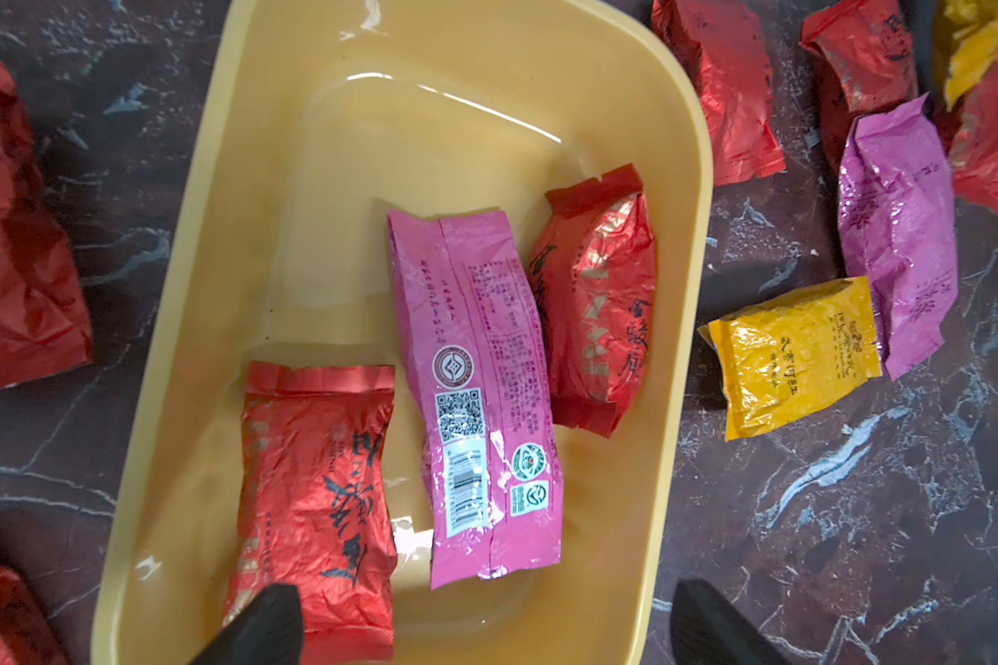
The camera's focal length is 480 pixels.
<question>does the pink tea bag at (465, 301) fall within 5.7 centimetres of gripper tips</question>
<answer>Nope.</answer>
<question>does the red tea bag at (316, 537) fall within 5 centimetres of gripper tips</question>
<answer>Nope.</answer>
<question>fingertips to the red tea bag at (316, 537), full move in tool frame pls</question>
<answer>5.7 centimetres left, 4.4 centimetres down and 5.3 centimetres forward.</answer>
